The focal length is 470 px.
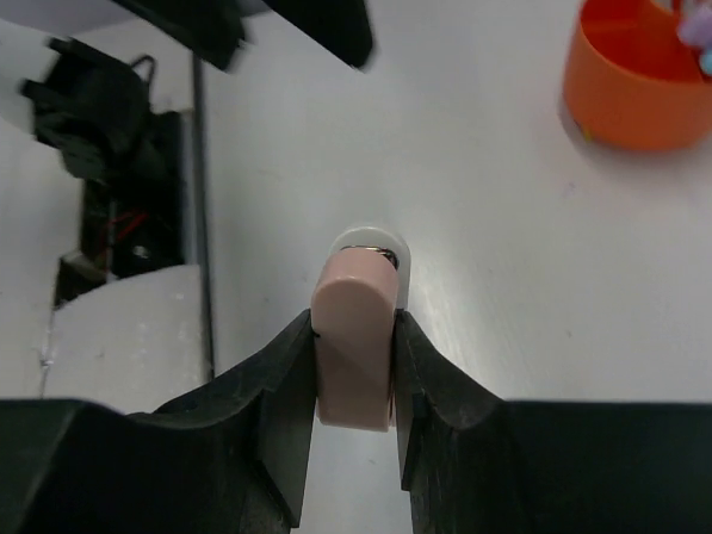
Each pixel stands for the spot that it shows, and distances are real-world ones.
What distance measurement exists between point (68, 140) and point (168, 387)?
0.214m

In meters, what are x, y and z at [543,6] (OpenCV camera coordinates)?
(0.216, -0.301, 0.523)

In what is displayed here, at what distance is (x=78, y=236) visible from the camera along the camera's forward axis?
484 millimetres

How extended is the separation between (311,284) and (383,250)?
0.270 m

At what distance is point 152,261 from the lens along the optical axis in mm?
443

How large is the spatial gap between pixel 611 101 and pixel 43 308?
54.0 centimetres

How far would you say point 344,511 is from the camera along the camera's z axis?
12.96 inches

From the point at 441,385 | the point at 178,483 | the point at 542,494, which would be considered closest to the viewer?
the point at 542,494

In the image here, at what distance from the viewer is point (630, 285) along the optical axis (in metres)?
0.364

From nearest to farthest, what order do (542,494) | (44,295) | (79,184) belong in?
(542,494) → (44,295) → (79,184)

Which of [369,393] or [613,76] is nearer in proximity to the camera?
[369,393]

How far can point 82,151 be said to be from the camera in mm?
387

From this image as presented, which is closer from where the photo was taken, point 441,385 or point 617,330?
point 441,385

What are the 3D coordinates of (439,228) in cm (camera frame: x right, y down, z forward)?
(7.5, -3.5, 41.7)

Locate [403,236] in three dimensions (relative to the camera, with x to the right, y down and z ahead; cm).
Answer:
(4.3, -2.7, 41.9)

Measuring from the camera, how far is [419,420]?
2.57 inches

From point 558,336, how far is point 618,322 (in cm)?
4.7

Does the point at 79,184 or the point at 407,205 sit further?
the point at 79,184

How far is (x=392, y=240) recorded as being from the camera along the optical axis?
0.153 meters

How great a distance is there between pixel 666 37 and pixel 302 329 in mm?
386

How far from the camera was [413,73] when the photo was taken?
0.509 meters

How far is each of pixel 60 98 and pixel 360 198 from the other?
0.251 meters

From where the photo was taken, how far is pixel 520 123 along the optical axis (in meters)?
0.454
